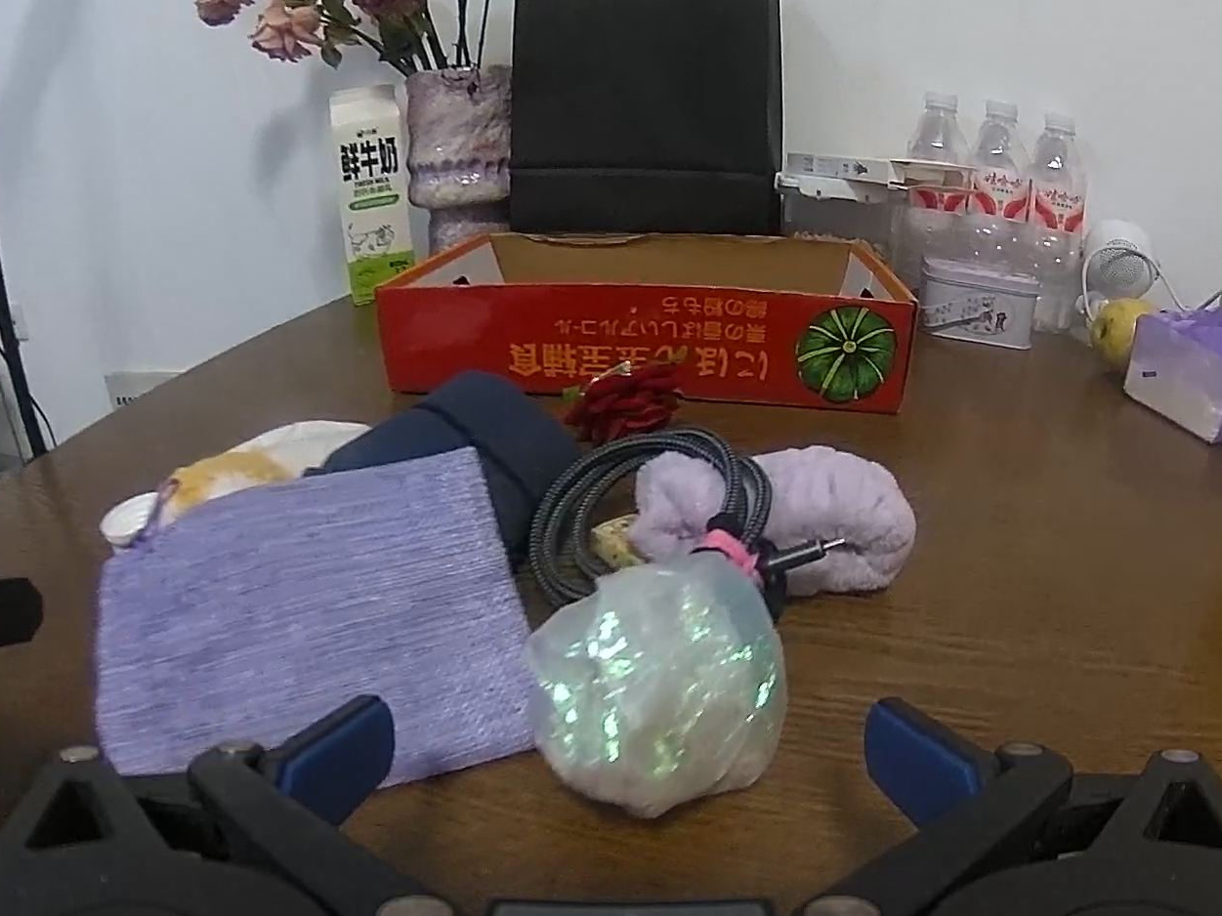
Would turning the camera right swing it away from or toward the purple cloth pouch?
away from
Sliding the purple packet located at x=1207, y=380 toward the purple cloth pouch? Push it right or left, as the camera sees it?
left
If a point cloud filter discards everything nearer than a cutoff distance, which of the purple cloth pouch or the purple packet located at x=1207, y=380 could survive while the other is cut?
the purple packet
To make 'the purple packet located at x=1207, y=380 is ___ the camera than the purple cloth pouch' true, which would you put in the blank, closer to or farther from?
farther from
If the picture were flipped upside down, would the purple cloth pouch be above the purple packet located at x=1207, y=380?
yes
